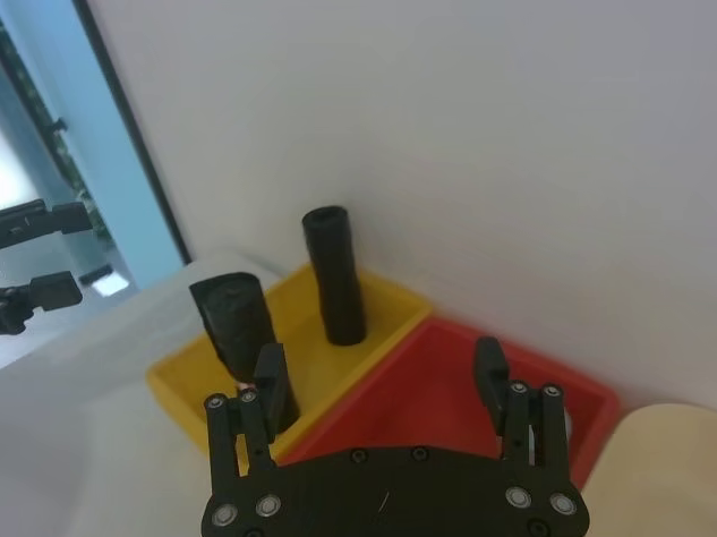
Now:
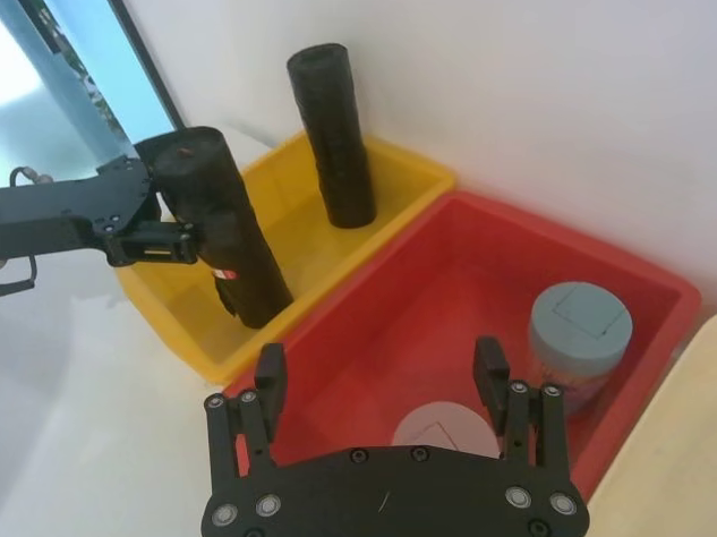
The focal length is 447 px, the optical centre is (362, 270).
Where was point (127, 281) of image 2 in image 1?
[163, 394]
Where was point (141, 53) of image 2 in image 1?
[156, 189]
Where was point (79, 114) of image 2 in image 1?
hidden
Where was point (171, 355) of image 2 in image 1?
[191, 460]
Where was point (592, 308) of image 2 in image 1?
hidden
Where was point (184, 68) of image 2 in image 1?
[196, 204]
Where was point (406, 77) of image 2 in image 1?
[392, 232]
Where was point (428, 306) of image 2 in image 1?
[414, 412]
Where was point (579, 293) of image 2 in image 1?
hidden
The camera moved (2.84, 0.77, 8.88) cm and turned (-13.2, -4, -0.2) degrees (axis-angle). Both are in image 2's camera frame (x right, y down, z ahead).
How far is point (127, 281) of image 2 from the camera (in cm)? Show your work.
Same point in image 1: (163, 394)
Lens distortion: small
With the camera's turn undone = (163, 394) rotated by (13.2, 4, 0.2) degrees = (205, 285)
Disparity in x = 205 - 127 = 78 px
Pixels from centre = 205 - 362 = -157 px
Depth = (focal length · move right - pixels from centre · move ahead) / disparity = (447 · 2.84 - (-157) · 8.88) / 78 = (1269.48 - (-1394.16)) / 78 = 2663.64 / 78 = 34.1 cm
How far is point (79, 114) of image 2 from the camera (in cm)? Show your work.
Same point in image 1: hidden, so can't triangulate
Estimated depth ≈ 198.0 cm
